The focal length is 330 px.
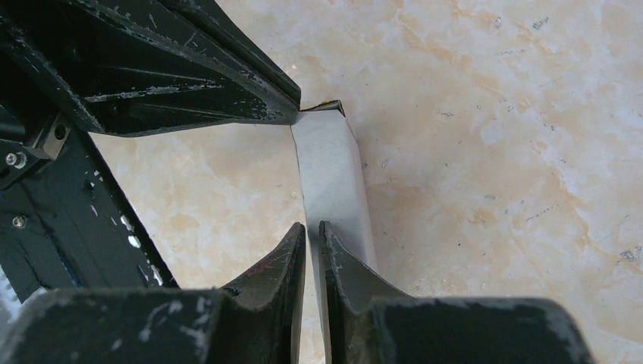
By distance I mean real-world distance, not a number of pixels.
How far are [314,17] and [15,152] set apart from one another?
0.258 meters

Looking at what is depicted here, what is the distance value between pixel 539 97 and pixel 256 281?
0.216m

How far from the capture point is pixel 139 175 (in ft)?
0.834

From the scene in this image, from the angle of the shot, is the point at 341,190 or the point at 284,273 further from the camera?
the point at 341,190

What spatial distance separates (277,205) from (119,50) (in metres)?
0.143

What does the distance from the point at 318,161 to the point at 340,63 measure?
0.112 m

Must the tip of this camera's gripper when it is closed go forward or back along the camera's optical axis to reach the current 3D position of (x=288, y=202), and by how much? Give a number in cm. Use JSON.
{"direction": "forward", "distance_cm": 8.5}

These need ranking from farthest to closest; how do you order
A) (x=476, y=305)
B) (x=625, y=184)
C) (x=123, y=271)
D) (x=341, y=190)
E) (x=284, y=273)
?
1. (x=123, y=271)
2. (x=625, y=184)
3. (x=341, y=190)
4. (x=284, y=273)
5. (x=476, y=305)

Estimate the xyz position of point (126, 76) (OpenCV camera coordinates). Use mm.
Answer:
(-72, -39, 120)

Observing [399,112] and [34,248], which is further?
[34,248]

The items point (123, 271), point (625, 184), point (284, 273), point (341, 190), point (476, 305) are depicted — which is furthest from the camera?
point (123, 271)

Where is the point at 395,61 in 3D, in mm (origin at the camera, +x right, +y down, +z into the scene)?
(50, -84, 224)

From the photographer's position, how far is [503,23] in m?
0.213

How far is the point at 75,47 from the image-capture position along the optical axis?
0.107m

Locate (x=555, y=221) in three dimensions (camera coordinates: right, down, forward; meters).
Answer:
(0.147, 0.024, 0.205)

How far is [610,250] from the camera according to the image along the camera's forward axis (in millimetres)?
199

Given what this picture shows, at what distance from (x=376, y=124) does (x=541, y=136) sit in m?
0.105

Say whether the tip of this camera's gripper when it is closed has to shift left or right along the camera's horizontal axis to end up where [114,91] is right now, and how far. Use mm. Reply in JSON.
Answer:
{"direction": "left", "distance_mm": 71}

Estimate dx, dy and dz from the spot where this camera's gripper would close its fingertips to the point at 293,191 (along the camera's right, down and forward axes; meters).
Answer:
(-0.016, -0.015, 0.084)

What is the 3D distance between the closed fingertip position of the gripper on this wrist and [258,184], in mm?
100

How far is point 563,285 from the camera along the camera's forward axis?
0.666 feet

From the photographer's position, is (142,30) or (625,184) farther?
(625,184)

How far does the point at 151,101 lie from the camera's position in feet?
0.448

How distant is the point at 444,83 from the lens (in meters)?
0.218

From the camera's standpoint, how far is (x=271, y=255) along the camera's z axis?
10.2 cm

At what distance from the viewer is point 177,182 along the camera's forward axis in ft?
0.817

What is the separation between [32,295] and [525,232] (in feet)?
1.208
